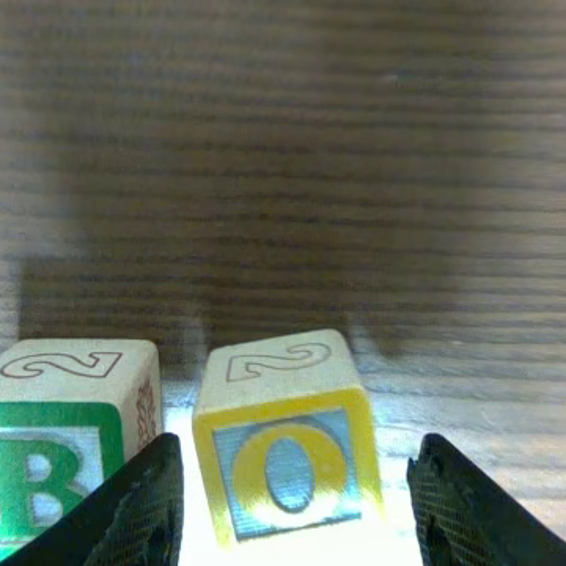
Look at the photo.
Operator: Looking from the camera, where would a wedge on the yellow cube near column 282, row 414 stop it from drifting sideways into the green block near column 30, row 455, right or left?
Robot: left
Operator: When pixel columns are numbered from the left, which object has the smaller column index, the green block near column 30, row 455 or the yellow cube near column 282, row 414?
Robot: the green block
